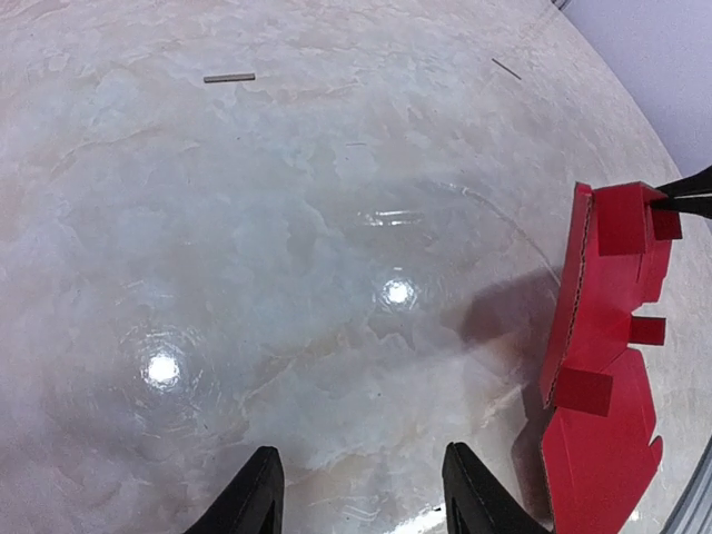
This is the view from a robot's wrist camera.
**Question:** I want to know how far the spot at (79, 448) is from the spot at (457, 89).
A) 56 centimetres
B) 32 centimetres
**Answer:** B)

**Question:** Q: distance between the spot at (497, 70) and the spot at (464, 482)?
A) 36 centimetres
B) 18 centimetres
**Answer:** A)

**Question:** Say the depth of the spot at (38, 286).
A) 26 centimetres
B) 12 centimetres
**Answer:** B)

